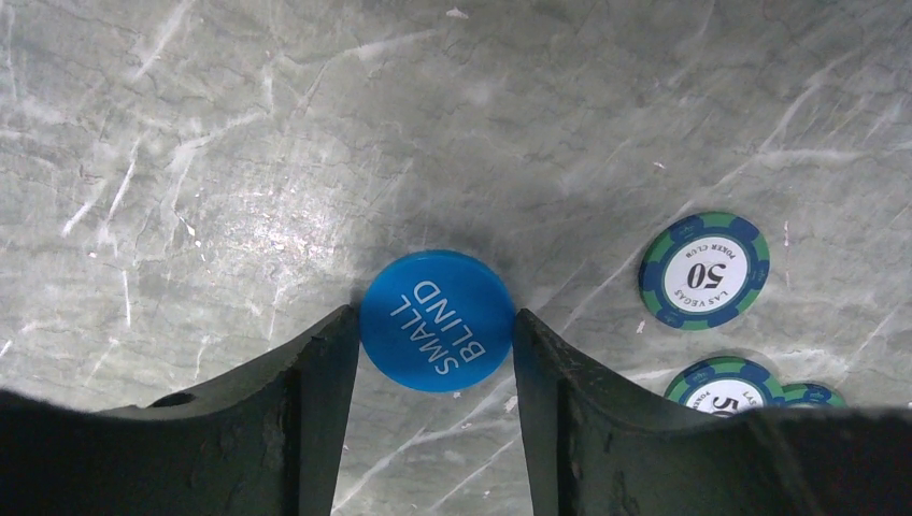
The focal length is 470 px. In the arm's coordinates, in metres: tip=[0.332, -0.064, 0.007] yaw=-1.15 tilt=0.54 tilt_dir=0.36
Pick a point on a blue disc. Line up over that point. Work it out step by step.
Blue disc: at (438, 312)
Spot straight below the gripper: (435, 315)
Gap right in the picture: about 0.000 m
Gap up in the picture: about 0.003 m
Picture right, in the arm's axes = (cos(yaw), sin(yaw)) = (cos(-1.15), sin(-1.15)) = (0.408, -0.913)
Picture up, in the arm's axes = (-sin(yaw), cos(yaw)) = (0.913, 0.408)
Move = gap right * picture right + gap up * picture up = 0.000 * (0.408, -0.913) + 0.003 * (0.913, 0.408) = (0.003, 0.001) m
Goal = tip + move = (0.332, -0.064) + (0.003, 0.001) = (0.335, -0.063) m
Length of the move = sqrt(0.003^2 + 0.001^2) = 0.003 m
Lined up to begin with (within 0.02 m)? 0.003 < 0.02, so yes
